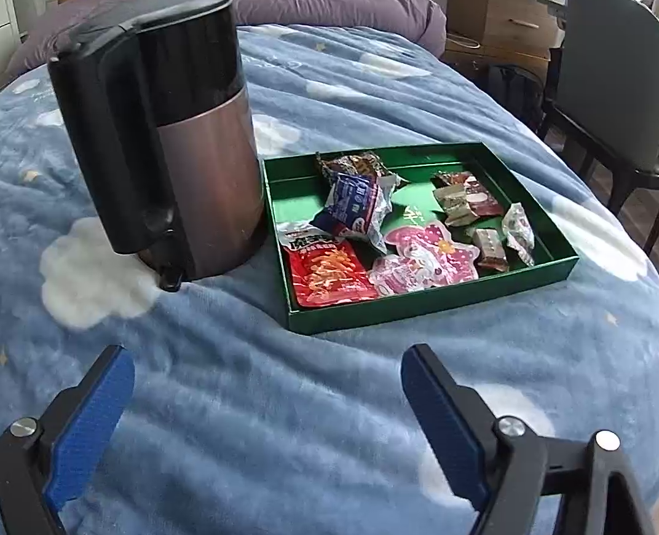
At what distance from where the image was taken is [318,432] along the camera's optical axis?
0.237 meters

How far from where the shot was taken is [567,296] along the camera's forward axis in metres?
0.326

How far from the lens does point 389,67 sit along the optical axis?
0.745m

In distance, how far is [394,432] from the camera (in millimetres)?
241

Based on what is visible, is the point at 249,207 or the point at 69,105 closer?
the point at 69,105

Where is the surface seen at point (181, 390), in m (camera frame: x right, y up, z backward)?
(-0.104, -0.091, -0.251)

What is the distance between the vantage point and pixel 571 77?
872 millimetres

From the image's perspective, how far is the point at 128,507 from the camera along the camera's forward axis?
0.189m

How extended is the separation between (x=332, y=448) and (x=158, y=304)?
0.183 meters

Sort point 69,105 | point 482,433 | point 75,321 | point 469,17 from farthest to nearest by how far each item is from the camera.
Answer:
point 469,17 > point 75,321 > point 69,105 > point 482,433

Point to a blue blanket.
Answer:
[279,417]

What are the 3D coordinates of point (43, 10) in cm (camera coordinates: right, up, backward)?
(-143.0, 134.7, -119.6)

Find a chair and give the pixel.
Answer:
(611,80)

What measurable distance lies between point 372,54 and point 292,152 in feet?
1.653

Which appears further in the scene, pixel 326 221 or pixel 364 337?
pixel 326 221

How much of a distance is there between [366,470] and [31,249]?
0.400 meters

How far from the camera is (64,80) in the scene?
14.0 cm

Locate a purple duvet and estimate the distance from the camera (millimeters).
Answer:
(279,0), 1002 millimeters

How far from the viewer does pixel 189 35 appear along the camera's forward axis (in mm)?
195

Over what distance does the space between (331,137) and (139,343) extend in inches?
14.33
